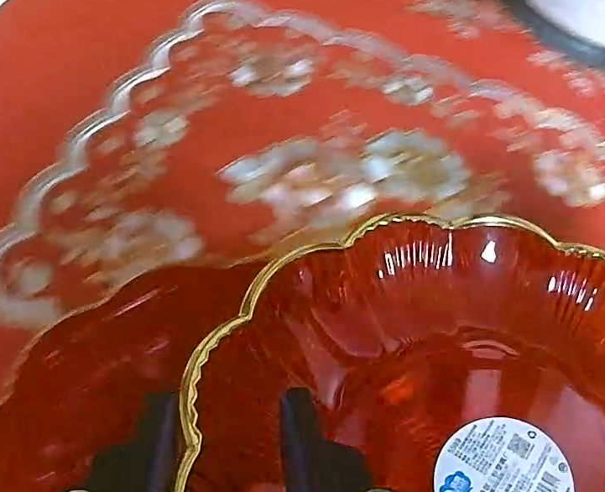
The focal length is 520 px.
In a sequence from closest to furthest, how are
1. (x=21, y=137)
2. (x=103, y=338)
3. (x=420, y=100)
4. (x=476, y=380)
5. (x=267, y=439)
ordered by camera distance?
1. (x=267, y=439)
2. (x=476, y=380)
3. (x=103, y=338)
4. (x=21, y=137)
5. (x=420, y=100)

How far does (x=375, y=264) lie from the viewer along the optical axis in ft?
0.479

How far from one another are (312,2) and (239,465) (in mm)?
340

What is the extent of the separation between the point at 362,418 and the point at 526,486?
0.168 ft

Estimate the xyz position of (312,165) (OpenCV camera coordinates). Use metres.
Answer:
(0.006, -0.043, 0.278)

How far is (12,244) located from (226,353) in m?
0.179

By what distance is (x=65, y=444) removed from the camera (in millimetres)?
160

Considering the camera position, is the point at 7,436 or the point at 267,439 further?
the point at 7,436

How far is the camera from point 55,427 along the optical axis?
0.161 metres

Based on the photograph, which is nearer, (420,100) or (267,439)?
(267,439)

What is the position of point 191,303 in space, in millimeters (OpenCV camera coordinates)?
(-40, 21, 185)

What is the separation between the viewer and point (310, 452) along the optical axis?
91mm

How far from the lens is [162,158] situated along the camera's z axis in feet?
0.895

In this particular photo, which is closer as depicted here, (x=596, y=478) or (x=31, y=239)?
(x=596, y=478)

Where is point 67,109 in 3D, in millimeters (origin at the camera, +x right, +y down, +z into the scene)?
(-142, -86, 288)

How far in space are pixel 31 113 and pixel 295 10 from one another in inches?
7.81

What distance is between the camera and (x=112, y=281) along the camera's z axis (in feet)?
0.767

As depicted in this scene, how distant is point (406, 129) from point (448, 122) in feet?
0.100

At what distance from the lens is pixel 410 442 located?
0.131 meters

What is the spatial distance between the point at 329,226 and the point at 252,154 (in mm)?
60

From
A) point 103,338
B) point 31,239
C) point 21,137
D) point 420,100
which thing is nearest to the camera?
point 103,338

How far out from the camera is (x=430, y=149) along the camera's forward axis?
0.292m

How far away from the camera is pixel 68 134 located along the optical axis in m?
0.278
